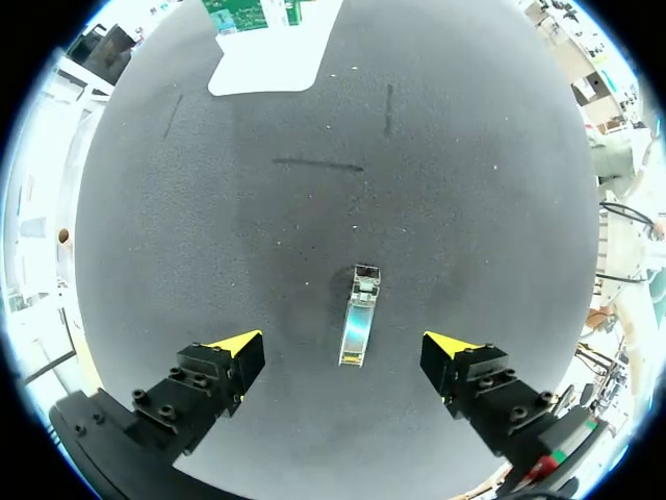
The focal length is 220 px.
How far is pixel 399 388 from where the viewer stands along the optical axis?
124mm

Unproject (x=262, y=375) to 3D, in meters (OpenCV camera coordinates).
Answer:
(-0.051, 0.078, 0.120)

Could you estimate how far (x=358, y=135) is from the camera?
0.380 ft

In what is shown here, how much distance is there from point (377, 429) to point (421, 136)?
0.208 meters

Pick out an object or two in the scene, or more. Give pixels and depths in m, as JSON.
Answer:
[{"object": "small silvery metal optical module", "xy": [359, 314], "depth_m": 0.115}]

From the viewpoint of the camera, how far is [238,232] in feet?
0.382

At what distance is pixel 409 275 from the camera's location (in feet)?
0.397

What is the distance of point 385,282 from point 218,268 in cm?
9.9

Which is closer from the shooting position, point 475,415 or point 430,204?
point 475,415

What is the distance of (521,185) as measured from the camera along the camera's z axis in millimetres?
121

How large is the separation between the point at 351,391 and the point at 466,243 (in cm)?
12.0

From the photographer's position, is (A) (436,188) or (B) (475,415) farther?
(A) (436,188)

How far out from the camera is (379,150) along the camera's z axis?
0.117 meters

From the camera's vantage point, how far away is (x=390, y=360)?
123mm

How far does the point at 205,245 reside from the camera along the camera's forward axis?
0.115m

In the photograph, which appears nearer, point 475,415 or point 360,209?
point 475,415

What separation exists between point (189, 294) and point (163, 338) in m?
0.051

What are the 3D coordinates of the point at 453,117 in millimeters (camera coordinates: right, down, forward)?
(77, -95, 116)
